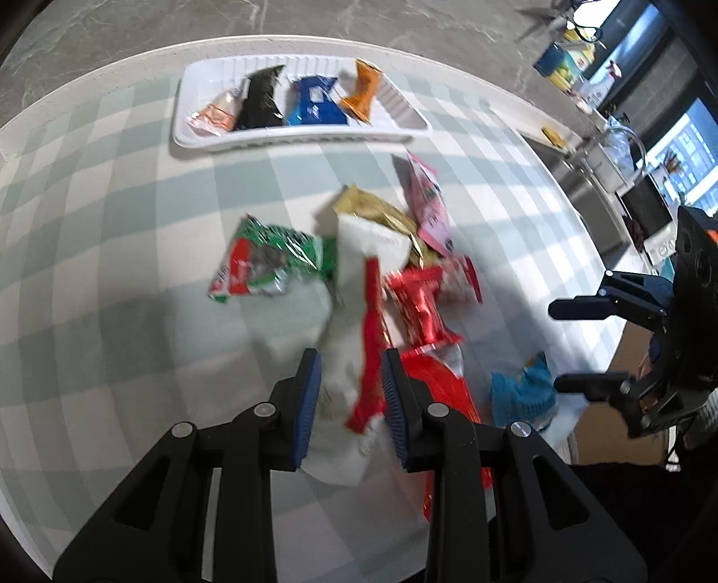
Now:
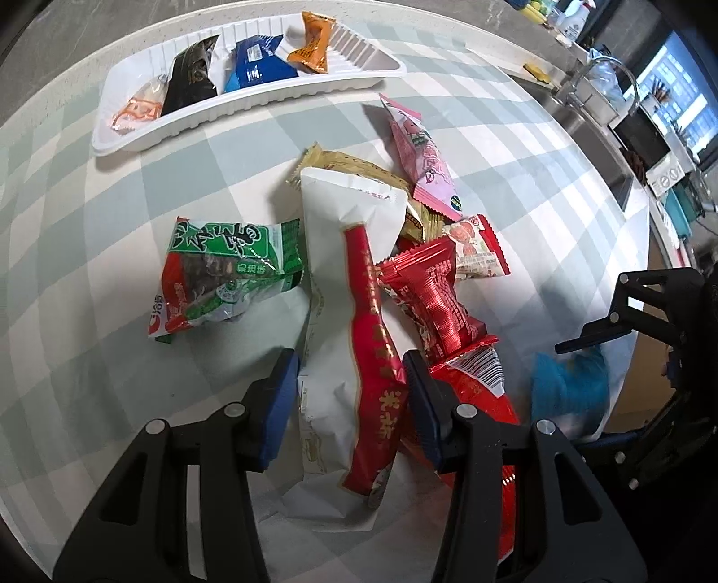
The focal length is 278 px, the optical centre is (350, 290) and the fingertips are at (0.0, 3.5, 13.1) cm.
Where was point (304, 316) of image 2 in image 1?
[329, 312]
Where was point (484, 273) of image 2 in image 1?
[462, 299]
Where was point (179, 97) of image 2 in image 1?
[251, 116]
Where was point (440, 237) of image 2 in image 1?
[433, 266]
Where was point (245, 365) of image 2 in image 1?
[283, 329]
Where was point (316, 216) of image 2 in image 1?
[346, 248]
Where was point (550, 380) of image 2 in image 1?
[507, 391]
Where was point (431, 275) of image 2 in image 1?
[422, 287]
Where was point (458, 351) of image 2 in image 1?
[433, 343]
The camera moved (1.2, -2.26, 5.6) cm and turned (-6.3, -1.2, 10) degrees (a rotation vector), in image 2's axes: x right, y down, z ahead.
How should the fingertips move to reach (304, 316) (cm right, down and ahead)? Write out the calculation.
In image 1: (329, 312)
Lens distortion: small
Without the rotation = (329, 312) rotated by (6.3, 1.2, -10) degrees = (336, 284)
Parallax in x = 336 - 304 = 32 px
Pixels from centre = 336 - 350 = -14 px
Depth = (focal length * move right - pixels from centre * move ahead) / parallax = (278 * 1.2 - (-14) * 5.6) / 32 = (333.6 - (-78.4)) / 32 = 412 / 32 = 12.9 cm
Right of the camera = (x - centre x) * depth / focal length = (304 - 350) * 12.9 / 278 = -2.1 cm
Down from the camera = (y - centre y) * depth / focal length = (316 - 290) * 12.9 / 278 = 1.2 cm
From the fingertips = (right, down, depth) - fingertips = (-2.1, 1.2, 12.9) - (0.0, 3.5, 13.1) = (-2.1, -2.3, -0.2) cm
Between the fingers? no
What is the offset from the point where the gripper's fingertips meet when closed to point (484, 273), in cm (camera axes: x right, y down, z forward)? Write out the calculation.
In image 1: (462, 299)
Lens distortion: small
Without the rotation = (462, 299) rotated by (6.3, 1.2, -10) degrees = (467, 248)
Parallax in y = 248 - 273 = -25 px
Pixels from centre = 248 - 290 = -42 px
Depth = (focal length * move down - pixels from centre * move ahead) / parallax = (278 * (-2.26) - (-42) * 5.6) / (-25) = (-628.28 - (-235.2)) / (-25) = -393.08 / (-25) = 15.7 cm
Right of the camera ~ 8.3 cm
Down from the camera ~ -1.0 cm
From the fingertips = (right, down, depth) - fingertips = (8.3, -1.0, 15.7) - (0.0, 3.5, 13.1) = (8.3, -4.5, 2.6) cm
Between the fingers? no
